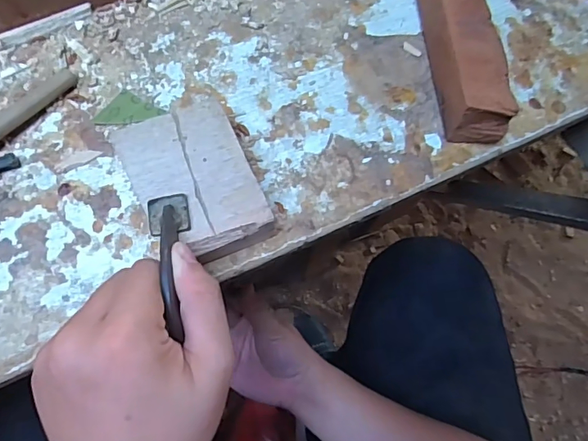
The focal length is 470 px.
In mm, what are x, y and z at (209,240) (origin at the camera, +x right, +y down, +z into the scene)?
(-48, 11, 263)

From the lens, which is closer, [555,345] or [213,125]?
[213,125]

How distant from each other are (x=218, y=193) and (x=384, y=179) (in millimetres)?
114

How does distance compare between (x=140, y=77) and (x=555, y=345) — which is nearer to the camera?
(x=140, y=77)

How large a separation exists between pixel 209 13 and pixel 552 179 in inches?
41.97

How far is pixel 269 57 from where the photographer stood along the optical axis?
339 mm

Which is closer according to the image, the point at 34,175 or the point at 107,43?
the point at 34,175

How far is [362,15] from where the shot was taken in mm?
356

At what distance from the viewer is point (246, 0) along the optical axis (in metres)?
0.354

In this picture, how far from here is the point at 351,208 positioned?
30.5 cm

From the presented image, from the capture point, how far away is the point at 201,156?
27.5cm

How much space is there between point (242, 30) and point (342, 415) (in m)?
0.344

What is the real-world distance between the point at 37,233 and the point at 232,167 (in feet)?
0.437

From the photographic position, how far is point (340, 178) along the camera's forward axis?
0.311 m

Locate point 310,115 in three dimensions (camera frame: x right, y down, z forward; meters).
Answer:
(0.011, -0.075, 0.327)

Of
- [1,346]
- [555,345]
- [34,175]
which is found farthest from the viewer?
[555,345]

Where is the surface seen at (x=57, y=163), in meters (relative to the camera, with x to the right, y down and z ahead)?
(-0.157, -0.038, 0.305)

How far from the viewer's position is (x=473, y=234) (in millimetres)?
1129

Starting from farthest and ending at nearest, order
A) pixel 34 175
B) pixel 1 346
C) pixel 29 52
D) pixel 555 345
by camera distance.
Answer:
pixel 555 345, pixel 29 52, pixel 34 175, pixel 1 346

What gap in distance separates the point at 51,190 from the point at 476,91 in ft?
0.914

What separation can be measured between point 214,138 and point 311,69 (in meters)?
0.105

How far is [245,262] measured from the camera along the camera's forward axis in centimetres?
29.1

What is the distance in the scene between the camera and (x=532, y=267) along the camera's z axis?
1.107 metres
